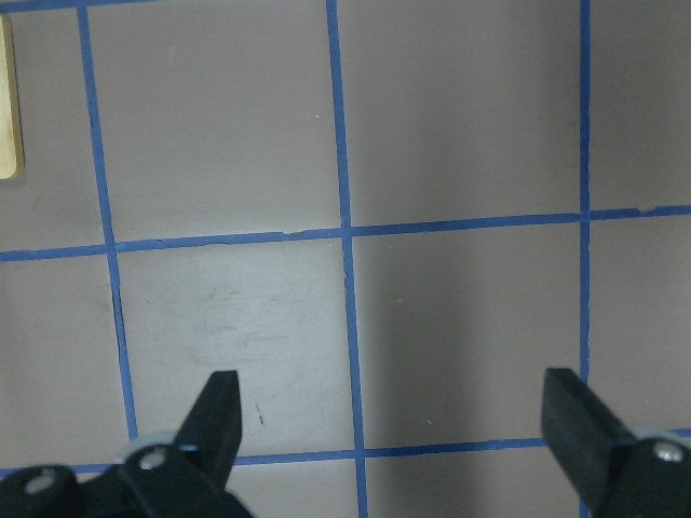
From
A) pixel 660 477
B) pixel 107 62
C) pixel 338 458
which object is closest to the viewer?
pixel 660 477

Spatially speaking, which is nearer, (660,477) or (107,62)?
(660,477)

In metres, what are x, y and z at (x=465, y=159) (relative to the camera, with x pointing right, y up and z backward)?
(0.108, 0.095, -0.490)

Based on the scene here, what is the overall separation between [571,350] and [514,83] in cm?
27.1

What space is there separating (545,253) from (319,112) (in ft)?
0.858

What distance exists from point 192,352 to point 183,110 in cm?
23.9

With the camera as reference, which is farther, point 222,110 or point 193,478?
point 222,110

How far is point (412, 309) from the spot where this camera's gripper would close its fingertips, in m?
0.353

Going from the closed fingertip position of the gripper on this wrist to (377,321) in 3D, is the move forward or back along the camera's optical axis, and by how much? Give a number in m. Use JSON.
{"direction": "forward", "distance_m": 0.351}

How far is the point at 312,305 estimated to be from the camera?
50.8 centimetres

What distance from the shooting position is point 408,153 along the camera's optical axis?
48.9 centimetres

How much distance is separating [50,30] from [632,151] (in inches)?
22.36

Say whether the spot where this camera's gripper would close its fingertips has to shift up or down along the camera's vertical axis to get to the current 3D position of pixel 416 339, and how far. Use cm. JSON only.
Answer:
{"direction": "down", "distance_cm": 4.5}

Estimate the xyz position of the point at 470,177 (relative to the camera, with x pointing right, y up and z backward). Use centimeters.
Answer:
(11.3, 7.8, -49.2)

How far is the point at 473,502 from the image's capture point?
535mm

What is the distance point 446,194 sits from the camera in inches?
19.46

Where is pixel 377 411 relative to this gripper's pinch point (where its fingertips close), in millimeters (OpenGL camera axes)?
(12, -121, -363)

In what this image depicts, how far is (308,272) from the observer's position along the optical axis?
0.504 m

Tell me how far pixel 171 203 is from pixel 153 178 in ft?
0.094

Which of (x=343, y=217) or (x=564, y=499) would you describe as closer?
(x=343, y=217)

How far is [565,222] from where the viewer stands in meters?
0.498

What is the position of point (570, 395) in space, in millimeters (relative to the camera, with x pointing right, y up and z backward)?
(53, -34, -125)

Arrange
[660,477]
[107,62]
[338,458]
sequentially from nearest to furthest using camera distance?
1. [660,477]
2. [107,62]
3. [338,458]

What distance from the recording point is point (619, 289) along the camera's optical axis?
506mm

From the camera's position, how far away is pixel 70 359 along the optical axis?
20.24 inches

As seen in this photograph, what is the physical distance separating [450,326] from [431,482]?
0.170 metres

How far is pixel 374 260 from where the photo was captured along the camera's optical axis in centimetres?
50.2
